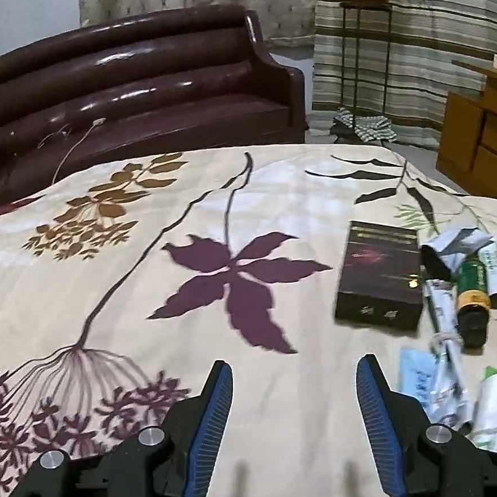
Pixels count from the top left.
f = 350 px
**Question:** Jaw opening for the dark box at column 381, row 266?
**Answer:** Around 2.0 inches, I'd say.

